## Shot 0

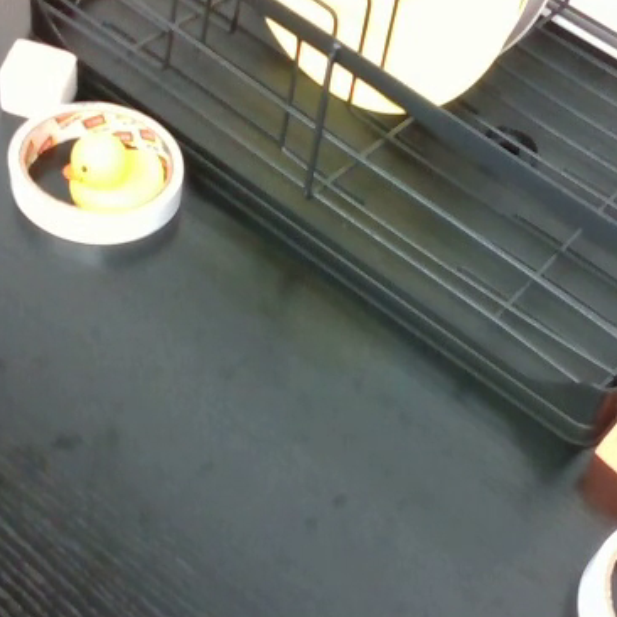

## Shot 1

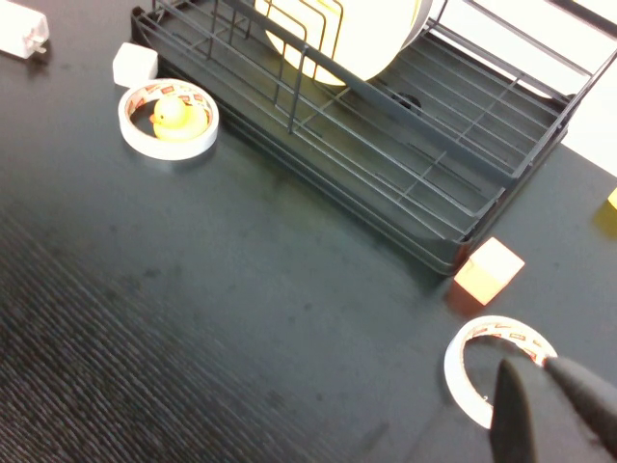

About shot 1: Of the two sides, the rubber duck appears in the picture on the left.
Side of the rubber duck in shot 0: left.
